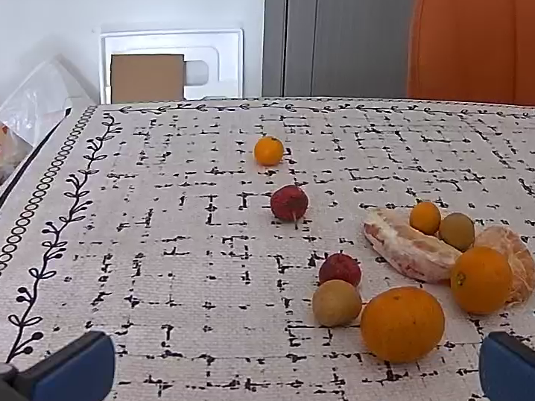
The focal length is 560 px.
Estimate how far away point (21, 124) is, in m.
1.54
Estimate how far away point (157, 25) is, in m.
1.69
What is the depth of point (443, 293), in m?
0.33
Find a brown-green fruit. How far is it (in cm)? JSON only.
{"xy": [456, 229], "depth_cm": 36.7}
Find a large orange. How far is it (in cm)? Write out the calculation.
Location: (402, 324)
Edge pixels: (362, 338), (443, 311)
Size in the image = √((443 − 362)² + (338 − 311)²) = 85 px
Actual size ≈ 4.4 cm
Distance from the camera = focal length × actual size / size in the image = 560 × 4.4 / 85 = 29.0 cm
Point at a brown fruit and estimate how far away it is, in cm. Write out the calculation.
Location: (336, 300)
Edge pixels: (337, 279), (337, 326)
Size in the image = 326 − 279 = 47 px
Actual size ≈ 2.6 cm
Distance from the camera = focal length × actual size / size in the image = 560 × 2.6 / 47 = 31.0 cm
